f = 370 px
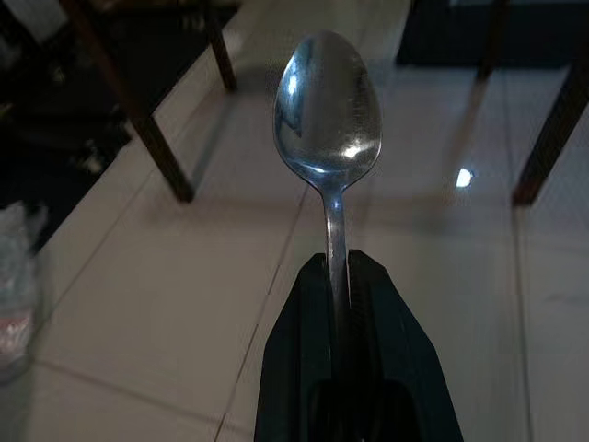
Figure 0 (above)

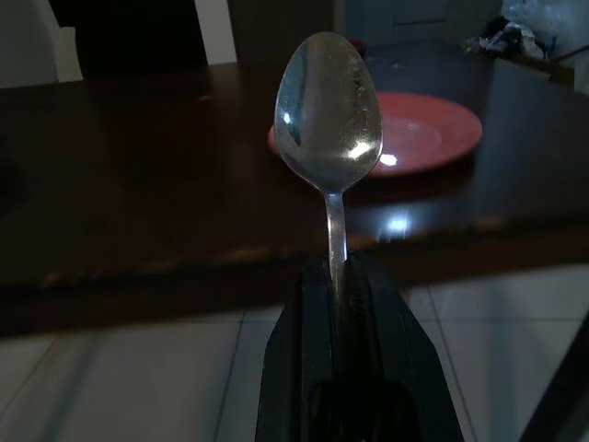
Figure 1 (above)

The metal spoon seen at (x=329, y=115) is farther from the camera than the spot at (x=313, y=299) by 2 in.
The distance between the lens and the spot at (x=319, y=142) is 5 in.
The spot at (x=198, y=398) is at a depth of 35 in.
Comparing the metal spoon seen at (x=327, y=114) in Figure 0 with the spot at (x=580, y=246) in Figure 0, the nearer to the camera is the metal spoon seen at (x=327, y=114) in Figure 0.
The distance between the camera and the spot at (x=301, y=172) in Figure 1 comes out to 5 in.
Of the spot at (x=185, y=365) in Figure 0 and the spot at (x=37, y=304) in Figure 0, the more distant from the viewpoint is the spot at (x=37, y=304) in Figure 0.
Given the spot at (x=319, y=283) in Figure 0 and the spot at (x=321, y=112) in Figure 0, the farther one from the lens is the spot at (x=321, y=112) in Figure 0.
